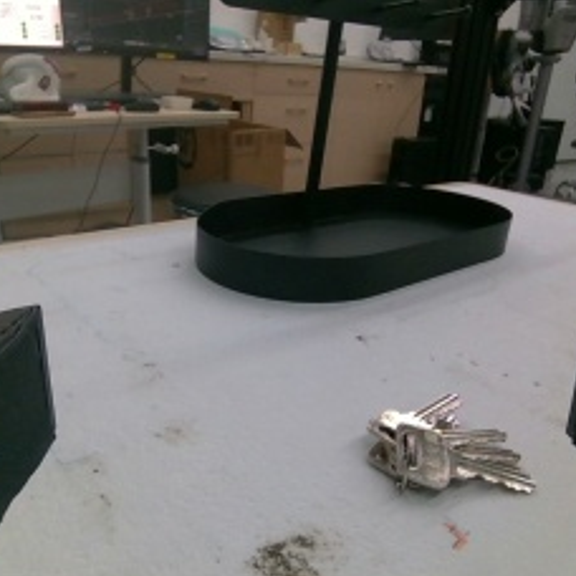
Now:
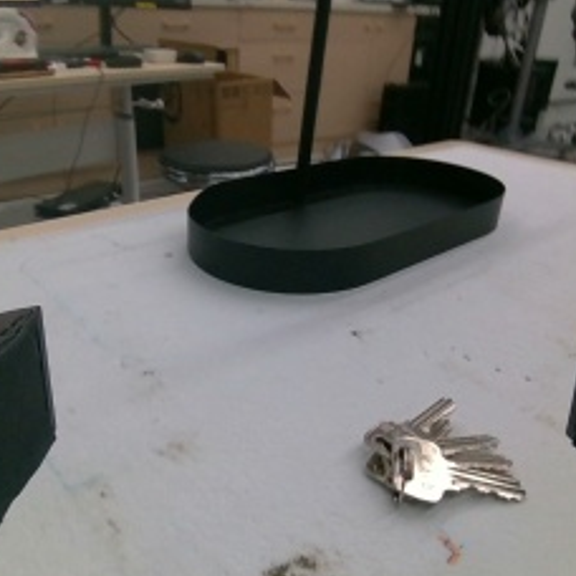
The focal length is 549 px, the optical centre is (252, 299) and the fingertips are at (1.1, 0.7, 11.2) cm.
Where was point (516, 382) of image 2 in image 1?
[524, 387]
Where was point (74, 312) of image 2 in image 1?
[78, 310]
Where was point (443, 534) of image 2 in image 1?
[448, 521]
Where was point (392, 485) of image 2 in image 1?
[395, 472]
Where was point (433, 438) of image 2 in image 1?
[438, 429]
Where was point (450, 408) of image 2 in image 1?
[457, 403]
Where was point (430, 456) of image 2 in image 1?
[435, 443]
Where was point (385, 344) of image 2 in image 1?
[390, 349]
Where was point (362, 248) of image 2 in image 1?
[369, 260]
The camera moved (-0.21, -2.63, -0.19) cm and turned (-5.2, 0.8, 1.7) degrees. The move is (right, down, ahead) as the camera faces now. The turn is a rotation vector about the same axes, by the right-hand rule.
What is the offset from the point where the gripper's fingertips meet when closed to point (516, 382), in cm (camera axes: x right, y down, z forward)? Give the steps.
Same point in image 1: (524, 387)
Lens distortion: small
Corrected for the turn = (524, 387) rotated by (5.2, -0.8, -1.7) degrees = (514, 328)
Parallax in y = 328 − 382 = -54 px
Pixels from centre = 328 − 299 = 29 px
Depth = (focal length × move down − pixels from centre × move ahead) ÷ parallax = (549 × (-2.63) − 29 × (-0.19)) ÷ (-54) = (-1443.87 − (-5.51)) ÷ (-54) = -1438.36 ÷ (-54) = 26.6 cm
Right of the camera = (x − centre x) × depth ÷ focal length = (516 − 252) × 26.6 ÷ 549 = 12.8 cm
Down from the camera = (y − centre y) × depth ÷ focal length = (382 − 299) × 26.6 ÷ 549 = 4.0 cm
From the fingertips = (right, down, depth) − fingertips = (12.8, 4.0, 26.6) − (1.1, 0.7, 11.2) = (11.7, 3.3, 15.4) cm
If I closed now, would that point be between the fingertips? no
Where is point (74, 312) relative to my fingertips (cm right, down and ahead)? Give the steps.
Same point in image 1: (78, 310)
Lens distortion: small
Corrected for the turn = (78, 310) rotated by (5.2, -0.8, -1.7) degrees = (69, 265)
Parallax in y = 265 − 312 = -47 px
Pixels from centre = 265 − 299 = -34 px
Depth = (focal length × move down − pixels from centre × move ahead) ÷ parallax = (549 × (-2.63) − (-34) × (-0.19)) ÷ (-47) = (-1443.87 − 6.46) ÷ (-47) = -1450.33 ÷ (-47) = 30.9 cm
Right of the camera = (x − centre x) × depth ÷ focal length = (74 − 252) × 30.9 ÷ 549 = -10.0 cm
Down from the camera = (y − centre y) × depth ÷ focal length = (312 − 299) × 30.9 ÷ 549 = 0.7 cm
From the fingertips = (right, down, depth) − fingertips = (-10.0, 0.7, 30.9) − (1.1, 0.7, 11.2) = (-11.1, 0.0, 19.7) cm
If I closed now, would that point be between the fingertips? no
